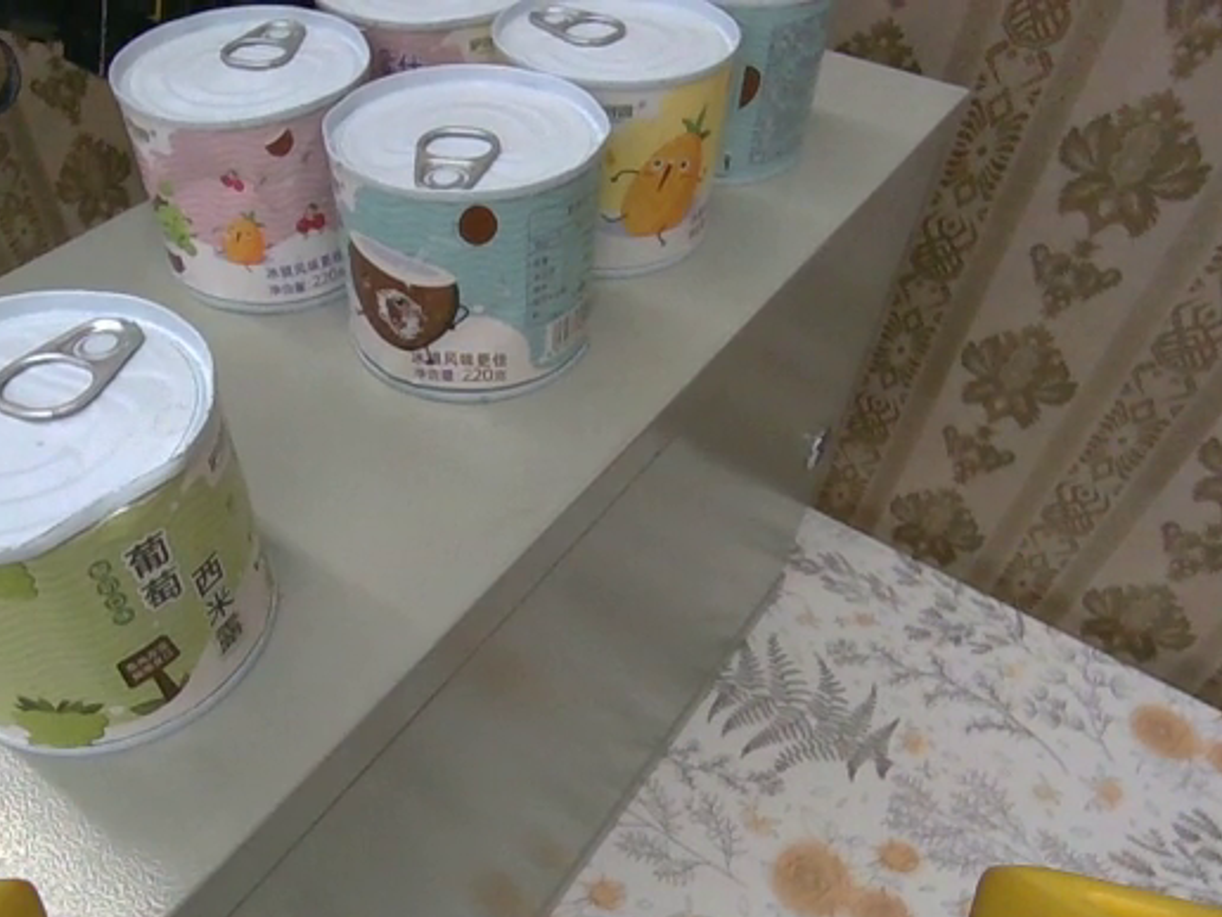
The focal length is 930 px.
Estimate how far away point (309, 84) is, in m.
0.26
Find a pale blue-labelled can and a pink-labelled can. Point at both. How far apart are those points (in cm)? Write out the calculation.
Pale blue-labelled can: pixel (462, 167), depth ≈ 22.9 cm
Pink-labelled can: pixel (410, 34), depth ≈ 29.0 cm
Offset across the image ≈ 7.1 cm
Depth offset = 29.0 - 22.9 = 6.1 cm
Total distance = √(offset across the image² + depth offset²) = √(7.1² + 6.1²) = 9.4 cm
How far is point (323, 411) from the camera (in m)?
0.26
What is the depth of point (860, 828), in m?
0.55
